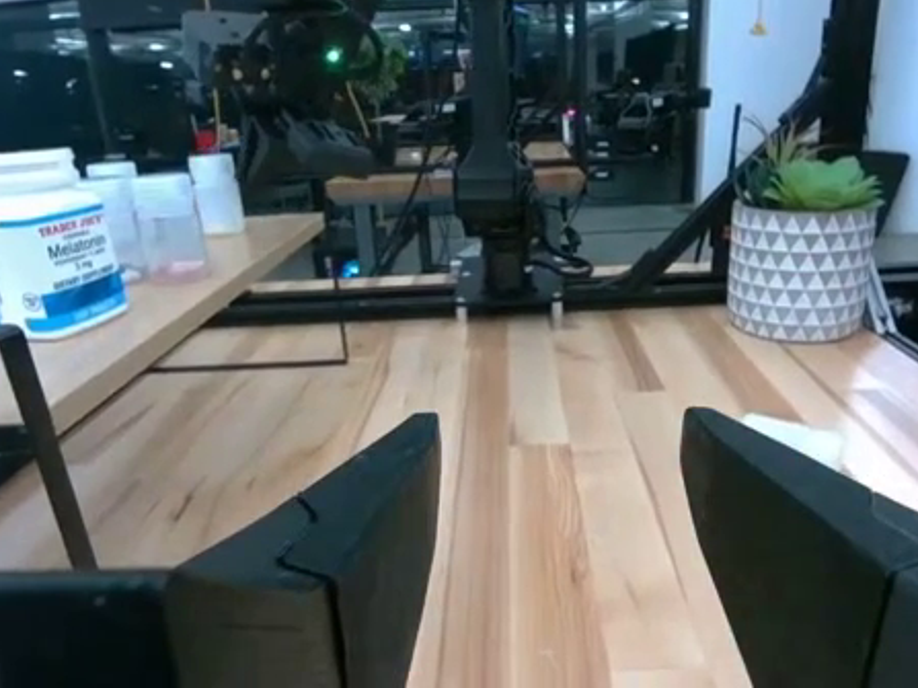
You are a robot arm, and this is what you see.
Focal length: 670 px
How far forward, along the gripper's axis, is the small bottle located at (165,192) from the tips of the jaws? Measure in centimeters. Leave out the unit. 28.8
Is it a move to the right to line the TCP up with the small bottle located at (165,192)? No.
